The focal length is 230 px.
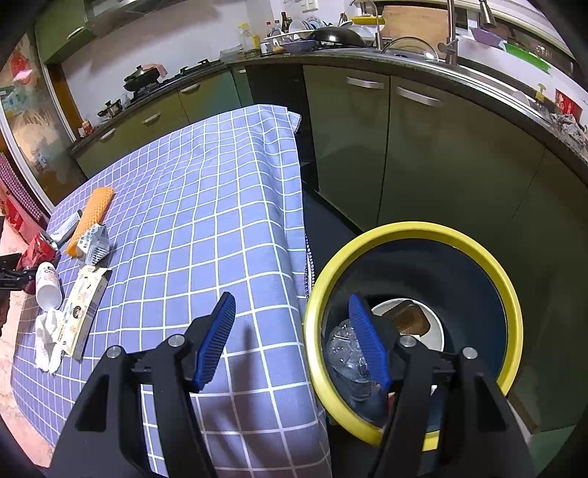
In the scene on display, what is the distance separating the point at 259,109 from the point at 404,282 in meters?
0.381

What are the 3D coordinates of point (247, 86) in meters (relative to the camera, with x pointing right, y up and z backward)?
(-0.274, 0.960, -1.152)

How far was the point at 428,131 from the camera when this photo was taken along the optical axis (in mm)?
426

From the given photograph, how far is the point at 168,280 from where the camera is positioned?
18.0cm

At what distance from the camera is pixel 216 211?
226mm

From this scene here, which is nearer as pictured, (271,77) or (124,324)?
(124,324)

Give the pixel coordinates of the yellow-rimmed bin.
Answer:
(511, 294)

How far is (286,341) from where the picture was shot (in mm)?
136

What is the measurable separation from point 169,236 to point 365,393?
0.248 meters

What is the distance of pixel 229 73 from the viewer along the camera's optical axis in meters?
1.206

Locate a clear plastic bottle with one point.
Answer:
(342, 349)

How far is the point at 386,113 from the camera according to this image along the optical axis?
0.510 metres

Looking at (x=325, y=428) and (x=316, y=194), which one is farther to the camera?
(x=316, y=194)

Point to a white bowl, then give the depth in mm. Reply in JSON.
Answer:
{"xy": [436, 331], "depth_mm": 273}

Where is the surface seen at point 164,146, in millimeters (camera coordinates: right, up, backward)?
(-244, 183, -361)

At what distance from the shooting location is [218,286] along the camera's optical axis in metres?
0.169

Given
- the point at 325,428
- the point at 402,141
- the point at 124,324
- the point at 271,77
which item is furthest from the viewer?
the point at 271,77

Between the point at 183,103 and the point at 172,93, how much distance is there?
114 millimetres

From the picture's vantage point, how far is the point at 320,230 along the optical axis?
3.623ft

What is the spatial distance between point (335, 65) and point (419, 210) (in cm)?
52.1
